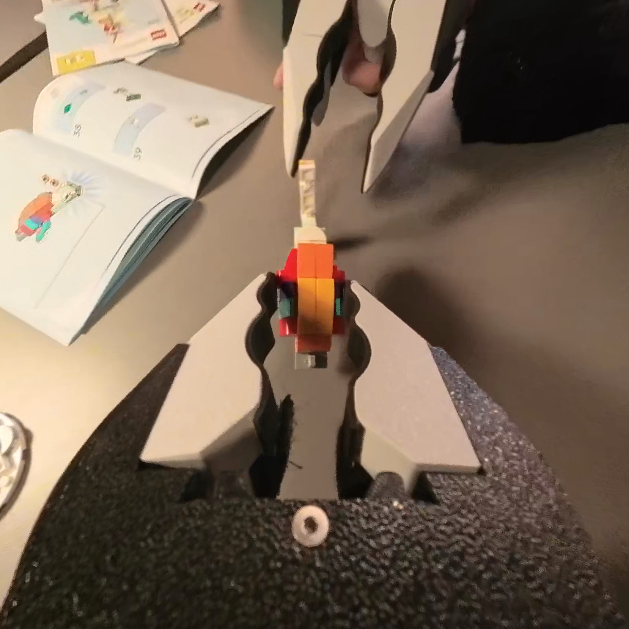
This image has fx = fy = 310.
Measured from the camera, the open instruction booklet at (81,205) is 20.5 cm away.
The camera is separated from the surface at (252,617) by 4.1 cm.
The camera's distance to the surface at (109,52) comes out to 30.6 cm.
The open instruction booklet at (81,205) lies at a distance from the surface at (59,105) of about 11.9 cm.
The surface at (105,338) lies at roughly 18.2 cm from the camera.
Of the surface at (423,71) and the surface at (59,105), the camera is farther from the surface at (59,105).
